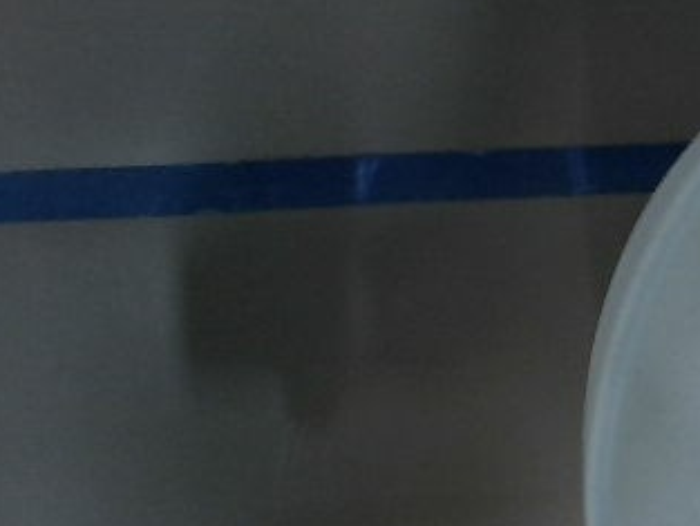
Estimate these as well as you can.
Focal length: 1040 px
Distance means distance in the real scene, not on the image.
What distance separates point (186, 462) from point (341, 518)?
=> 33 millimetres.
distance from camera to point (511, 48)?
=> 196 millimetres.
How far away from the viewer does point (341, 518) sit?
=> 213 millimetres.
Quick one: depth of point (267, 457)?
=> 211 millimetres.
Point (213, 506) — depth?
=> 212 millimetres.
Using depth, how far is point (267, 457) from point (511, 48)?
=> 94 millimetres.
What's the depth of point (280, 486) in this frame?
=> 212 millimetres.
depth of point (186, 462)
=> 211 millimetres.
